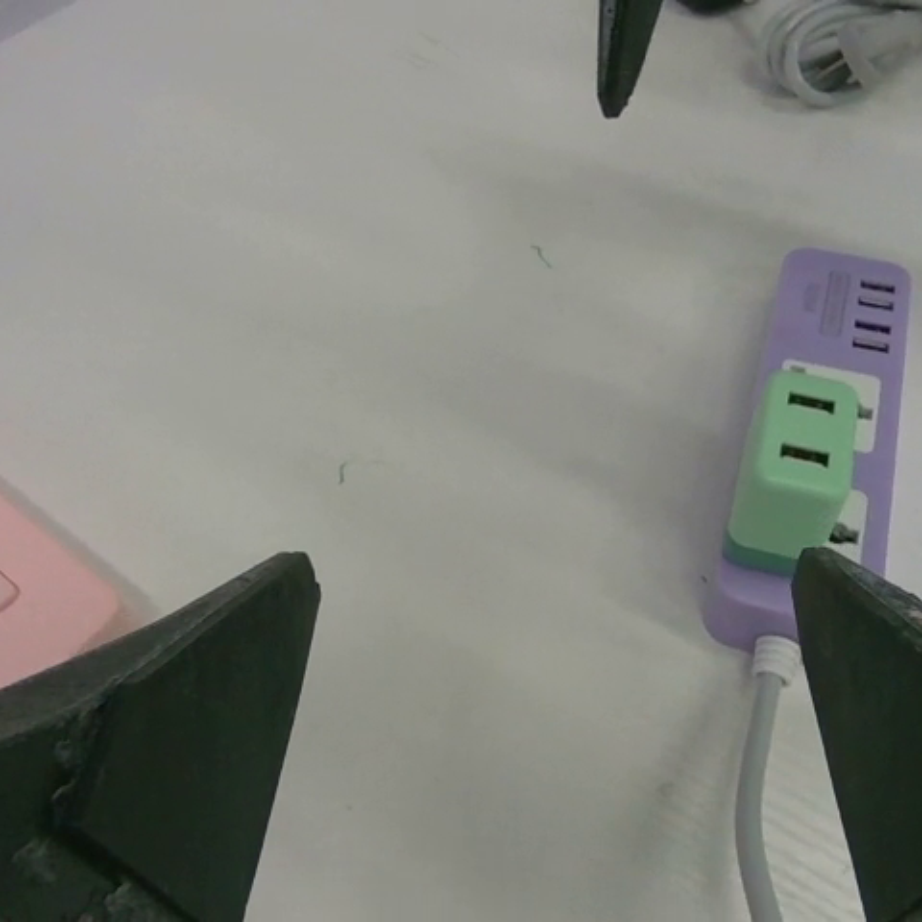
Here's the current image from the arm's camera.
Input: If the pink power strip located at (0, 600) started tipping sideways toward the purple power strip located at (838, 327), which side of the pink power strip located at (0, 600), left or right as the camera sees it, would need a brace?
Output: right
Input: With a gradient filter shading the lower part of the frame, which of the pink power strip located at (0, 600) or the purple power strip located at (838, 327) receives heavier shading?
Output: the pink power strip
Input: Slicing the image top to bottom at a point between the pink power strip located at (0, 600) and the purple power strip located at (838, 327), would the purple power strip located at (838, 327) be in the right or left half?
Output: right
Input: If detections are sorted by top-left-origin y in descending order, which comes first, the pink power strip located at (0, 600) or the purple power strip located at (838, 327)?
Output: the pink power strip
